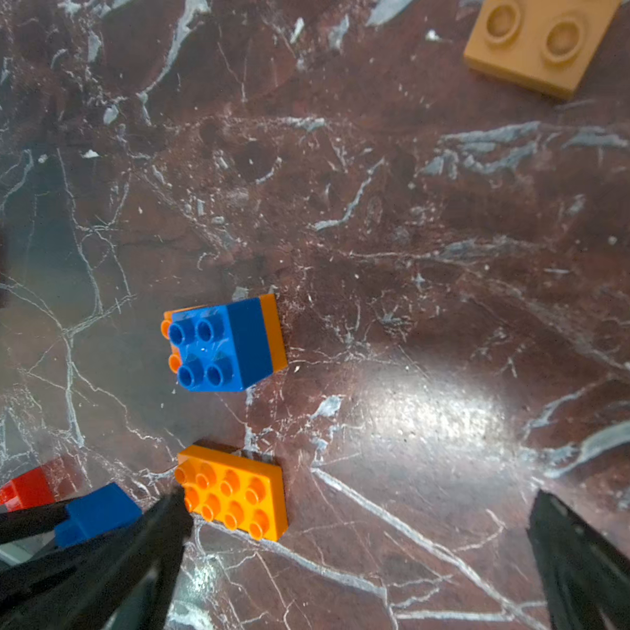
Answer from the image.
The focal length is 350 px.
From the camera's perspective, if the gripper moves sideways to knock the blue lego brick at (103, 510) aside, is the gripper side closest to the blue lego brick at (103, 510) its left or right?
left
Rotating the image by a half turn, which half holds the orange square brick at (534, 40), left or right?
left
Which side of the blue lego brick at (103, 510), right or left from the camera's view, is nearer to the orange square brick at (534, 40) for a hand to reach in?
right
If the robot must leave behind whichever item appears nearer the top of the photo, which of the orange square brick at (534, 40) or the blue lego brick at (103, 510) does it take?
the blue lego brick
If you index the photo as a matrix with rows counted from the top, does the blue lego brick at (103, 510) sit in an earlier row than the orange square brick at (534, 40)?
no
